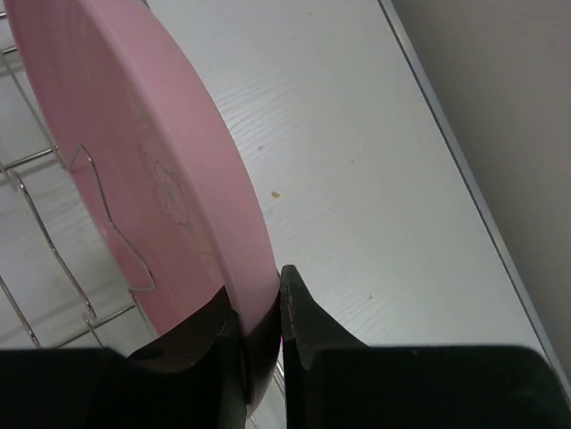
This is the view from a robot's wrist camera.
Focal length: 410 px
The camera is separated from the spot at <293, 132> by 33.1 centimetres.
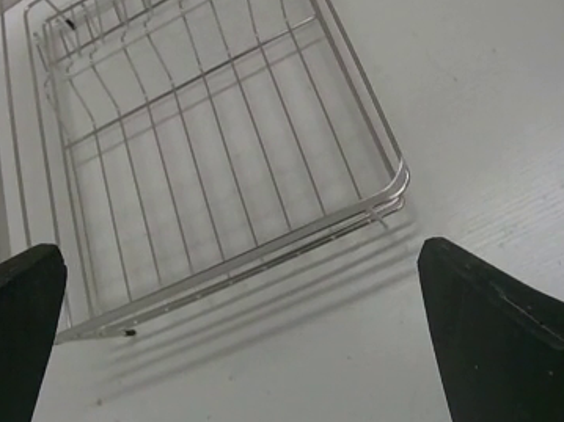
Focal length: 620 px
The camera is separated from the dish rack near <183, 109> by 58.5 centimetres.
